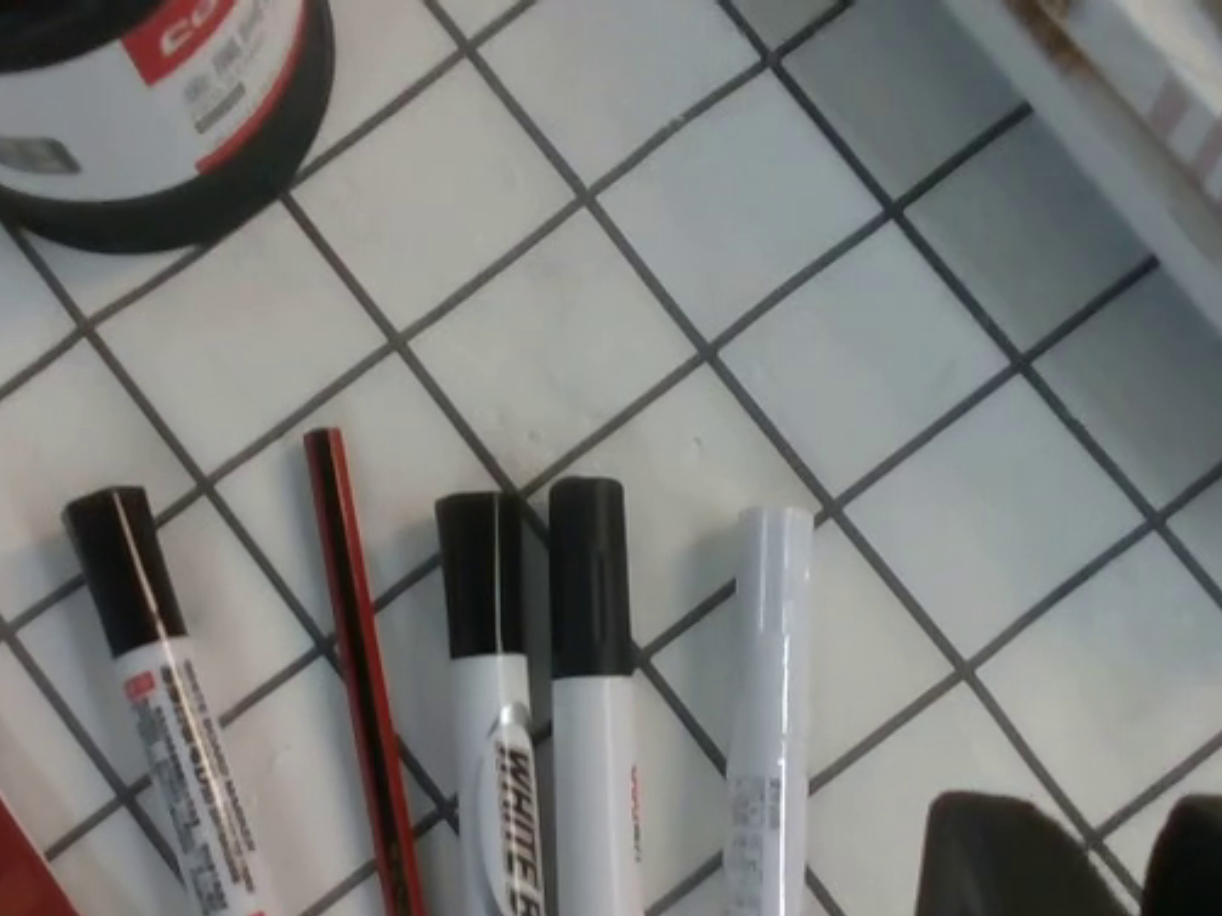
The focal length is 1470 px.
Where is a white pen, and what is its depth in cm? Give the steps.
Position in the image: (764, 803)
Opposite edges: (730, 836), (803, 838)
Size in the image = √((803 - 730)² + (838 - 836)²) = 73 px
True size ≈ 1.3 cm
Depth = focal length · true size / size in the image = 1470 · 1.3 / 73 = 26.2 cm
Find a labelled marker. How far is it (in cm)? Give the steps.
Position in the image: (178, 727)
Opposite edges: (178, 847), (249, 823)
Size in the image = √((249 - 178)² + (847 - 823)²) = 75 px
True size ≈ 1.3 cm
Depth = focal length · true size / size in the image = 1470 · 1.3 / 75 = 25.5 cm
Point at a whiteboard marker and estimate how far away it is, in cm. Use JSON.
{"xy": [508, 827], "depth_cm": 26.8}
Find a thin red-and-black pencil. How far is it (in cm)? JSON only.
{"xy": [375, 803], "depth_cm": 27.8}
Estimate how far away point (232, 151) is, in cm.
27.3
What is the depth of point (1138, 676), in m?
0.278
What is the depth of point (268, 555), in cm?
28.8
